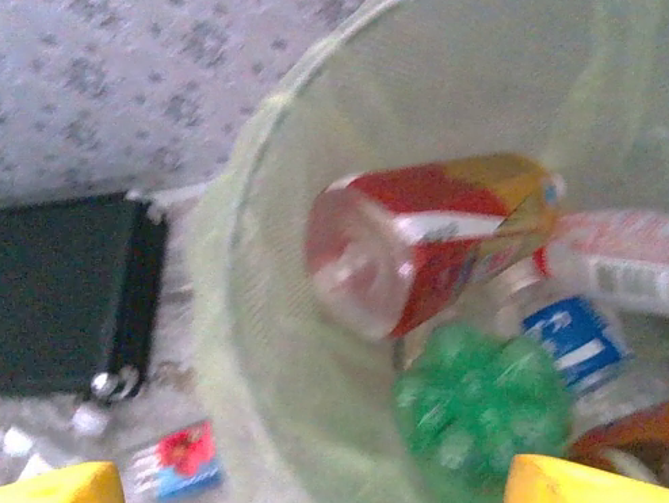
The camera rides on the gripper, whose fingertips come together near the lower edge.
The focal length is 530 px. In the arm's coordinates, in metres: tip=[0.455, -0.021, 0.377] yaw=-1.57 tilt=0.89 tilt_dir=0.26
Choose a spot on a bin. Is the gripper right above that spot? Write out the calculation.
Bin: at (595, 67)
Going straight down, the gripper lands at: (392, 495)
Offset right in the image ~ 0.103 m
Offset up in the image ~ 0.185 m
Image right, in the arm's axes = (cos(yaw), sin(yaw)) = (cos(-1.57), sin(-1.57)) = (0.001, -1.000)
Image up, in the arm's axes = (-sin(yaw), cos(yaw)) = (1.000, 0.001)
Move = offset right * image right + offset up * image up = 0.103 * (0.001, -1.000) + 0.185 * (1.000, 0.001) = (0.185, -0.103) m
Goal = tip + move = (0.455, -0.021) + (0.185, -0.103) = (0.640, -0.124) m
Distance to move = sqrt(0.185**2 + (-0.103)**2) = 0.212 m
Lined up (within 0.02 m)? 0.212 >= 0.02, so no
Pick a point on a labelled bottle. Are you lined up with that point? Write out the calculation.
Labelled bottle: at (398, 239)
Going straight down, the gripper lands at: (392, 495)
Offset right in the image ~ 0.007 m
Offset up in the image ~ 0.097 m
Image right, in the arm's axes = (cos(yaw), sin(yaw)) = (cos(-1.57), sin(-1.57)) = (0.001, -1.000)
Image up, in the arm's axes = (-sin(yaw), cos(yaw)) = (1.000, 0.001)
Move = offset right * image right + offset up * image up = 0.007 * (0.001, -1.000) + 0.097 * (1.000, 0.001) = (0.097, -0.007) m
Goal = tip + move = (0.455, -0.021) + (0.097, -0.007) = (0.552, -0.028) m
Distance to move = sqrt(0.097**2 + (-0.007)**2) = 0.097 m
Lined up (within 0.02 m)? 0.097 >= 0.02, so no
